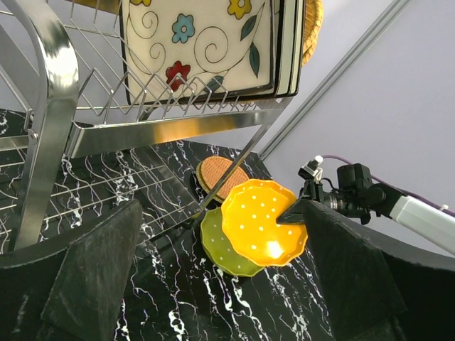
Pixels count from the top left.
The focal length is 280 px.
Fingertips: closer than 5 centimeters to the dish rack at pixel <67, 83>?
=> No.
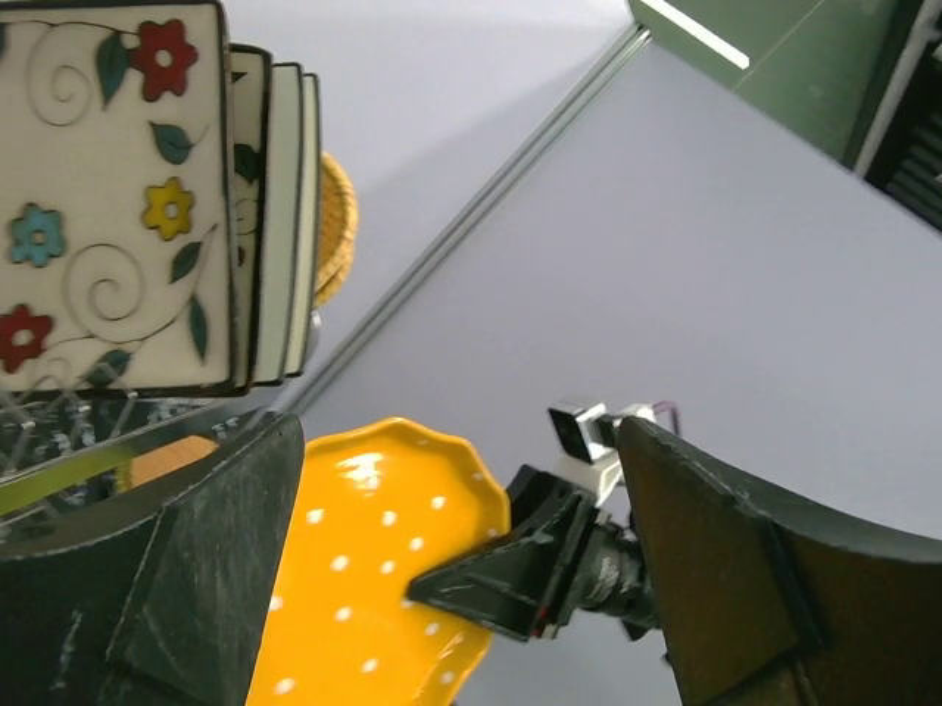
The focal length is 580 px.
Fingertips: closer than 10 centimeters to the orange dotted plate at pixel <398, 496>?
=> No.
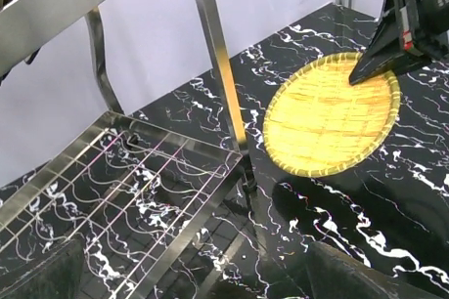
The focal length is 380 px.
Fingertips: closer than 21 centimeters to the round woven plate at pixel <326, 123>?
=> No.
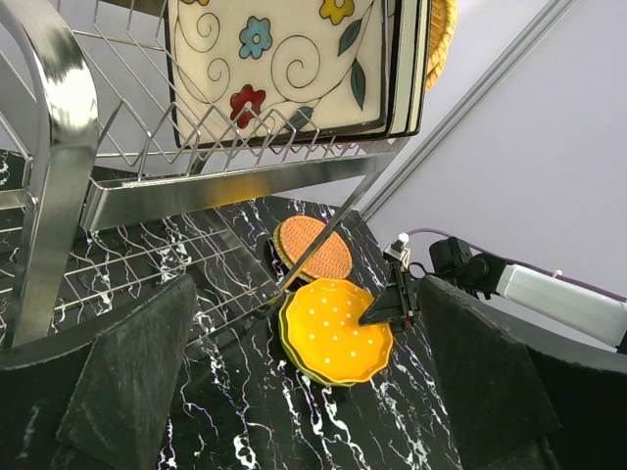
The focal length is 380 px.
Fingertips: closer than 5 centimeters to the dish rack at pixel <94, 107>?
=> No.
